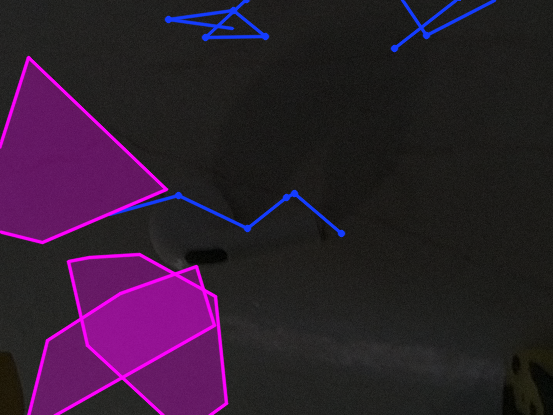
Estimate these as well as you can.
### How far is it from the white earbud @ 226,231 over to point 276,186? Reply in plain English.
As the crow flies, the white earbud @ 226,231 to point 276,186 is 1.2 centimetres.

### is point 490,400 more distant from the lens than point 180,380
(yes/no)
no

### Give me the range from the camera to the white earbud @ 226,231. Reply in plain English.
Looking through the camera, the white earbud @ 226,231 is about 10.4 centimetres away.

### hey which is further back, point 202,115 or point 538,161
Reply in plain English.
When point 202,115 and point 538,161 are compared by camera distance, the farther is point 202,115.

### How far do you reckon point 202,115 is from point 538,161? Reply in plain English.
The distance of point 202,115 from point 538,161 is about 5.8 centimetres.

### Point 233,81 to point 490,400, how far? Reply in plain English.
The vector from point 233,81 to point 490,400 has a length of 6.8 centimetres.

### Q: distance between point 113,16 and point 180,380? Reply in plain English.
distance from point 113,16 to point 180,380 is roughly 7.7 centimetres

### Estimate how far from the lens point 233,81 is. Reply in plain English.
Relative to the camera, point 233,81 sits at a depth of 10.8 centimetres.

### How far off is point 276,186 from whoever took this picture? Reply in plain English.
Point 276,186 sits 10.9 centimetres from the camera.

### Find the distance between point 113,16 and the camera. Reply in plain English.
The range from the camera to point 113,16 is 11.6 centimetres.

